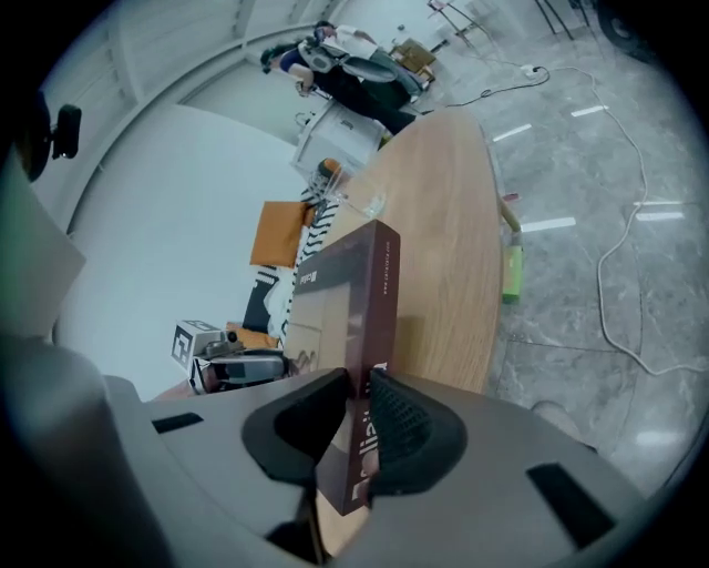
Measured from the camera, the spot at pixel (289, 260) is 1165 mm away.
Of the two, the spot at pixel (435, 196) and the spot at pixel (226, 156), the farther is the spot at pixel (226, 156).
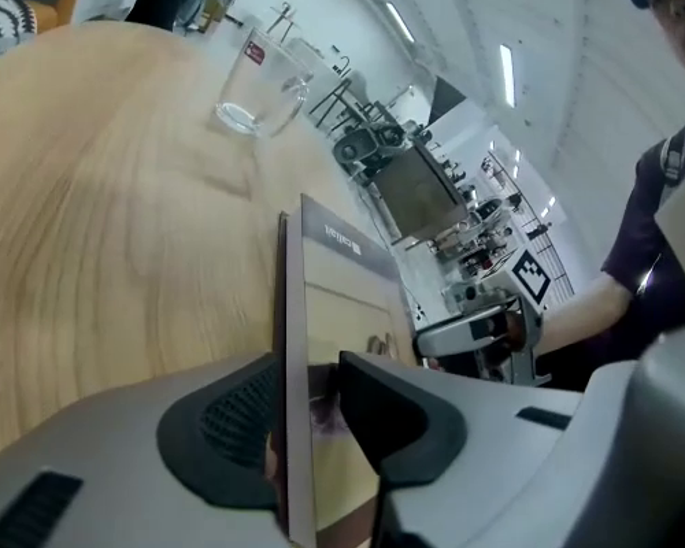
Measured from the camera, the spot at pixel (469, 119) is 4001 mm away.
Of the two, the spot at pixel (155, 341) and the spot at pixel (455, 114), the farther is the spot at pixel (455, 114).
